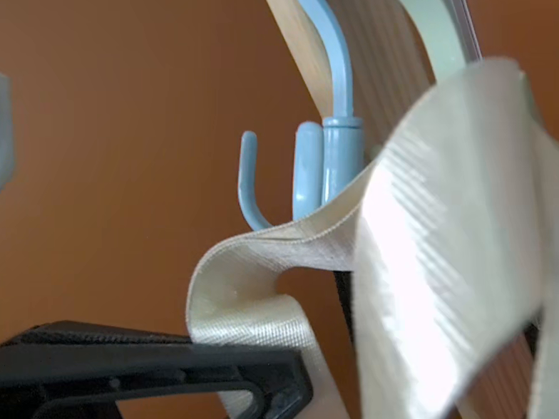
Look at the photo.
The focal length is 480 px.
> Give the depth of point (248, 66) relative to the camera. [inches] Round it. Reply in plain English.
I'd estimate 21 inches.
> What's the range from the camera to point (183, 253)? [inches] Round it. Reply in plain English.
21 inches or so.
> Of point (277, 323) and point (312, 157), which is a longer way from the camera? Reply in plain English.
Looks like point (312, 157).
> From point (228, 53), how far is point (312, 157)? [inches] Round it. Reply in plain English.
My estimate is 16 inches.
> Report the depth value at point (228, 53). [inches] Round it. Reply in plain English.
It's roughly 21 inches from the lens.
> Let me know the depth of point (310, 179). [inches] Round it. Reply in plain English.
Looks like 6 inches.
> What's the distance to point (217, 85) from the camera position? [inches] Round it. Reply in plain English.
I'd estimate 21 inches.
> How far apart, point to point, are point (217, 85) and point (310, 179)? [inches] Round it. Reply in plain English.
It comes to 15 inches.
